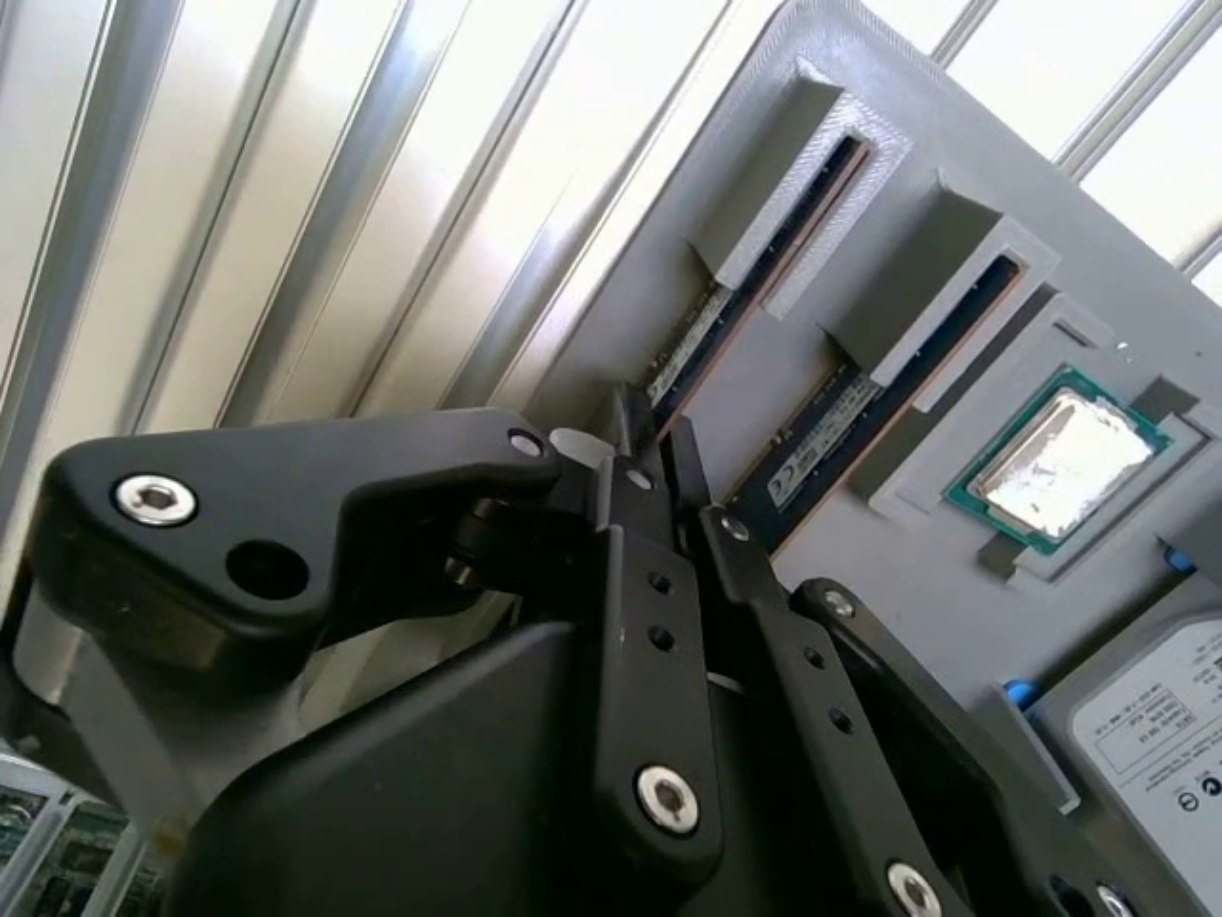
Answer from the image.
Operator: Estimate how far from the lens the processor chip at column 1072, row 449 is.
Robot: 16.3 centimeters
Operator: I need the width of the processor chip at column 1072, row 449.
Robot: 3.6 centimeters
